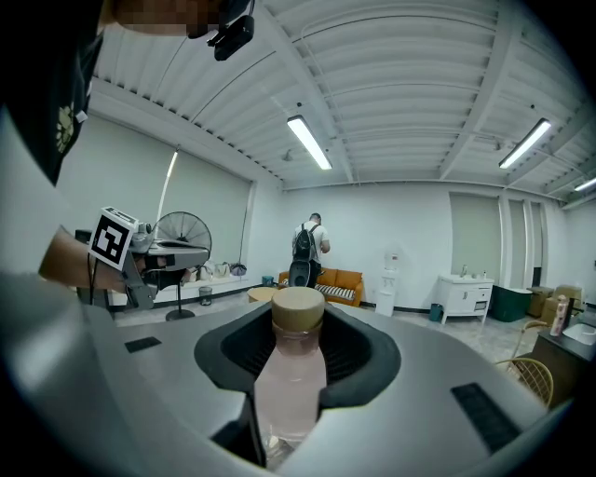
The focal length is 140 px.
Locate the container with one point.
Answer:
(291, 376)

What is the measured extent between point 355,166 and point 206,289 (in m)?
3.736

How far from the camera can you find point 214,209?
259.2 centimetres

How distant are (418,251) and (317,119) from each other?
2922 mm

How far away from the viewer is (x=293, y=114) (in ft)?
5.149

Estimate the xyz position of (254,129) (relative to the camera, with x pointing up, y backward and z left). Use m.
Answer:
(1.676, -1.909, 0.697)

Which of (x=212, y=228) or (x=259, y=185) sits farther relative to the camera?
(x=259, y=185)

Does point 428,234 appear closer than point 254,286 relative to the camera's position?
Yes

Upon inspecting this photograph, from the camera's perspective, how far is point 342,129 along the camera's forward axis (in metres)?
1.759

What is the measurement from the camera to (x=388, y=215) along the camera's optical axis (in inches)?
104.70

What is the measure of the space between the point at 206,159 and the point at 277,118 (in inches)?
63.15

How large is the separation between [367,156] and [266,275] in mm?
3581

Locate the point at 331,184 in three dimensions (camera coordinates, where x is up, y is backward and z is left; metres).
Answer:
(1.249, -3.383, -0.840)

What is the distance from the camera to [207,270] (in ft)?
7.488

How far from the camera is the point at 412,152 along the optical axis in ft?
6.032

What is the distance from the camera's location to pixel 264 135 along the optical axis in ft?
6.730

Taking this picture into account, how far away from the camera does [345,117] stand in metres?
1.525

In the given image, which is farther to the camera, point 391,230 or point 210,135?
point 391,230
